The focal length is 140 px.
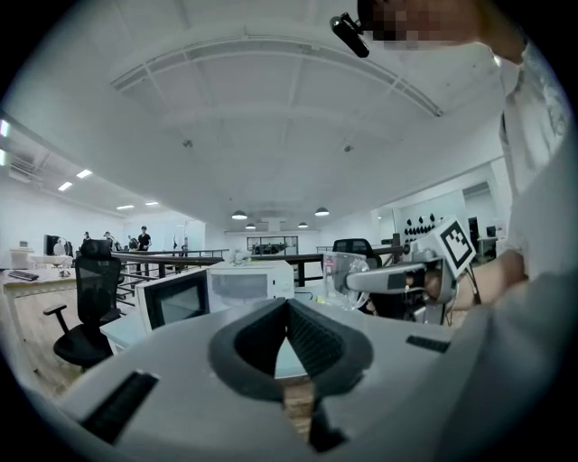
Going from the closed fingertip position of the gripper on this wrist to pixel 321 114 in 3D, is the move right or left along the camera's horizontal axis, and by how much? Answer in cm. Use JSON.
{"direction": "right", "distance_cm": 65.6}

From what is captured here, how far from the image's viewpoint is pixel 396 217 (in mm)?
4855

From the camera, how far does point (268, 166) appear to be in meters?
4.013

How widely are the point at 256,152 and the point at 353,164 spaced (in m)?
3.031

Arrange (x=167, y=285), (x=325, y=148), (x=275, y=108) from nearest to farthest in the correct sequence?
1. (x=167, y=285)
2. (x=275, y=108)
3. (x=325, y=148)

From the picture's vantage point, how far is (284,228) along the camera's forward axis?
25.772 feet

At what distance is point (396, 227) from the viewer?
4.806 m

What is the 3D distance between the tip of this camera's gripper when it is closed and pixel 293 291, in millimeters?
551

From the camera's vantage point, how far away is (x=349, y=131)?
268.6 centimetres

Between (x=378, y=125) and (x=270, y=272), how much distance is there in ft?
12.801

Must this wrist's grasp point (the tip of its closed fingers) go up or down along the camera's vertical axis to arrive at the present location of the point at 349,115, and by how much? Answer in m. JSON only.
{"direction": "up", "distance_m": 2.505}

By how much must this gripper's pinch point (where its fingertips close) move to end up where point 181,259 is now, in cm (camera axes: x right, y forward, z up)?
(-109.2, 103.7, -24.0)

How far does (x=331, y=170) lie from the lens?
4.262 m

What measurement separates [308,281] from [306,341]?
1259mm

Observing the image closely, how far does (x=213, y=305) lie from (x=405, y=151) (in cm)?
463.4

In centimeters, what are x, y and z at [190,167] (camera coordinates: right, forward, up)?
(-270.8, 306.2, 173.6)

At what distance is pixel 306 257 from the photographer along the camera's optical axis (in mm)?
1242

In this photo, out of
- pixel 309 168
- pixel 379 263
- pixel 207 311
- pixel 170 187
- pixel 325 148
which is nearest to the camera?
pixel 207 311

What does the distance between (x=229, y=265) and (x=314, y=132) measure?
3.425m

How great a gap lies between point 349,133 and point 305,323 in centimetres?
393.7

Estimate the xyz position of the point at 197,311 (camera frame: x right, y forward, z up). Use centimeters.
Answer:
(-38.8, 46.3, -34.7)

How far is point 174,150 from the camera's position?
235.9cm

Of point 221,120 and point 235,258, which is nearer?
point 235,258

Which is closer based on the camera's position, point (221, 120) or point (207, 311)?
point (207, 311)

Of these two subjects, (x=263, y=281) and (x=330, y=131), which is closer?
(x=263, y=281)

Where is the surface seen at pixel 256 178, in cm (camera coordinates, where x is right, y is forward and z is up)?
(-114.4, 450.7, 182.8)

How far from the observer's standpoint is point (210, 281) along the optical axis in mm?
591
